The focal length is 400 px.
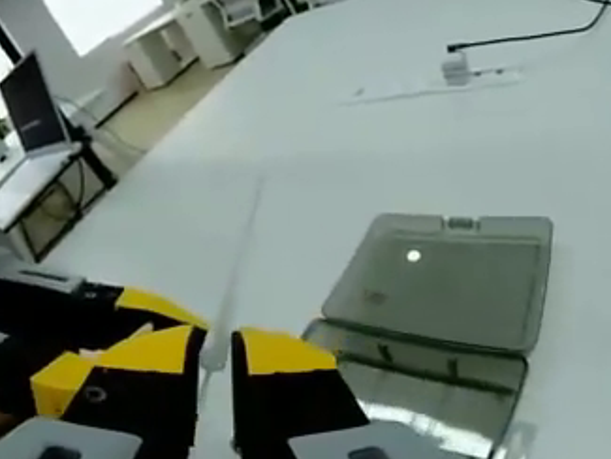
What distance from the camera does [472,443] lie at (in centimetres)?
22.3

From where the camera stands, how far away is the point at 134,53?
4253 mm

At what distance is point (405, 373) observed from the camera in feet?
0.945

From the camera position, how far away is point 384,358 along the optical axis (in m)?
0.291

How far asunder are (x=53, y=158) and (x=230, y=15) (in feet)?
10.183

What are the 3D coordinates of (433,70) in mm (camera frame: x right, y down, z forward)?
(210, -234, 566)

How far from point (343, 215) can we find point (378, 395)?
213mm

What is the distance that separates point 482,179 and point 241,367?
1.171 ft

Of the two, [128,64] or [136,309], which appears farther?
[128,64]

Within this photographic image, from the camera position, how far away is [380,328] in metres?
0.276

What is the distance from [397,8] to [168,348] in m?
0.946

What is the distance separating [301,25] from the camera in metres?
1.064

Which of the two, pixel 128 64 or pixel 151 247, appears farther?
pixel 128 64

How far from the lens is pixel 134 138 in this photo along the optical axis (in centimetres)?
346.9

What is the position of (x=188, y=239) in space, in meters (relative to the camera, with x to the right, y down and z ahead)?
(-0.158, 0.016, 0.528)

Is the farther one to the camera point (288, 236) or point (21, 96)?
point (21, 96)

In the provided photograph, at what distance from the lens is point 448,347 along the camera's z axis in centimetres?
24.6

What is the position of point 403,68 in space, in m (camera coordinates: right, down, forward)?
(0.172, -0.255, 0.610)

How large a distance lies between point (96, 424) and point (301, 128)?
1.939 ft

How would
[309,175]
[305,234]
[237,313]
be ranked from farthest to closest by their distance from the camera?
[309,175] → [305,234] → [237,313]

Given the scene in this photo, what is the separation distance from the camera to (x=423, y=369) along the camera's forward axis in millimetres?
274

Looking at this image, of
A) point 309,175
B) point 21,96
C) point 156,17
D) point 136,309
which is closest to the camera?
point 136,309

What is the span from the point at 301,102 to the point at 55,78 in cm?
475.2
